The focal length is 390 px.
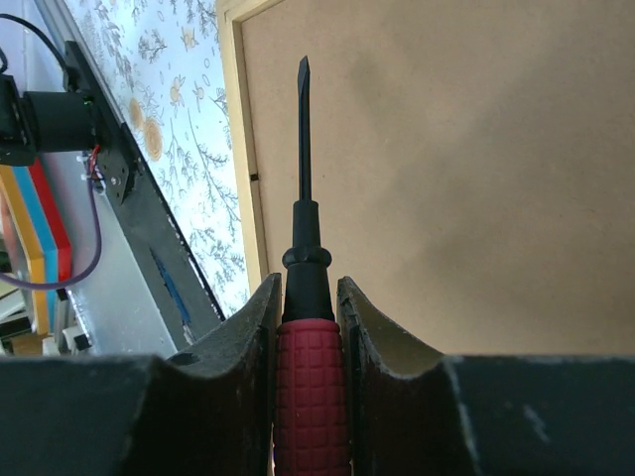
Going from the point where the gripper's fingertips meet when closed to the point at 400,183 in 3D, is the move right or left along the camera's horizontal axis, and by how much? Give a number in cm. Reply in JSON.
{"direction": "right", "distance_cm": 3.9}

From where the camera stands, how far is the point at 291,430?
3.99 inches

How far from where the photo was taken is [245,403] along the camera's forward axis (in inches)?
2.49

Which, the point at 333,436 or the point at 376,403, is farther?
the point at 333,436

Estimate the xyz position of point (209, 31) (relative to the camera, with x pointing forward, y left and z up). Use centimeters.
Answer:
(25.9, 7.1, 14.0)

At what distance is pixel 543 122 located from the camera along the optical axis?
12.6cm

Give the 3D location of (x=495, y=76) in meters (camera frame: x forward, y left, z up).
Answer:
(0.133, -0.062, 0.056)

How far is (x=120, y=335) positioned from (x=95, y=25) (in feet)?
1.323

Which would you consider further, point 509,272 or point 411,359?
point 509,272

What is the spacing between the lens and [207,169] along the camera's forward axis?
0.978 ft

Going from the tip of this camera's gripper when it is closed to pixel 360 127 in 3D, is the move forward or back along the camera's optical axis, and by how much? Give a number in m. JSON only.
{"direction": "forward", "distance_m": 0.028}

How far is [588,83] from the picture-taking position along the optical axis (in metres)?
0.115

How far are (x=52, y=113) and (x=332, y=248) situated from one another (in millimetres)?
356

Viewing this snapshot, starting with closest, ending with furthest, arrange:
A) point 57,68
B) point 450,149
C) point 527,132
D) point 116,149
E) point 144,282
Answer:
point 527,132, point 450,149, point 116,149, point 144,282, point 57,68

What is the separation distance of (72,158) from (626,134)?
24.63 inches

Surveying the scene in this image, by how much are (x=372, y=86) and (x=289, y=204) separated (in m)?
0.083

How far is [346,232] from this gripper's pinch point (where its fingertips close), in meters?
0.056

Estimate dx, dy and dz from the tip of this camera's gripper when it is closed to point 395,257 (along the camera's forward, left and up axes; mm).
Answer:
(30, -39, 9)

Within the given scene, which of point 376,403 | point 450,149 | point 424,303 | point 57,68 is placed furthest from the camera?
point 57,68

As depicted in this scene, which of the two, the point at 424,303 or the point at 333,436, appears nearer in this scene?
the point at 333,436

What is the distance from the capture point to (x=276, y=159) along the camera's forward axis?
0.224 meters

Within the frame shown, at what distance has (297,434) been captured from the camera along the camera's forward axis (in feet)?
0.330

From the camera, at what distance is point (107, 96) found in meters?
0.416

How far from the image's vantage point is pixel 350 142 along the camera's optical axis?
183 millimetres

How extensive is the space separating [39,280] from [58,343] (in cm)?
28.6

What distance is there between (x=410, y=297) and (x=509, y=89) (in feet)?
0.306

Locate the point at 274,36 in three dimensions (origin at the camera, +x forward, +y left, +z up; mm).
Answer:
(204, 22, 107)
